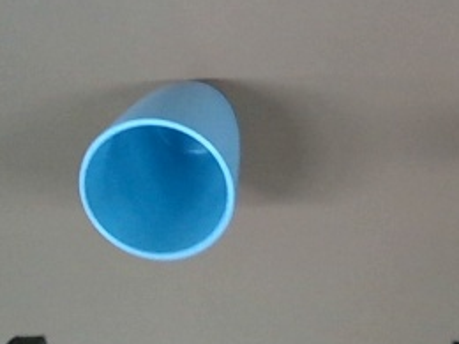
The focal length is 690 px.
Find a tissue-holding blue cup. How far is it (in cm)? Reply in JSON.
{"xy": [161, 168], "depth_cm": 42.8}
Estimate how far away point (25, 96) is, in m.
0.448
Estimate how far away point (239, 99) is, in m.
0.438
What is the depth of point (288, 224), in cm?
46.7
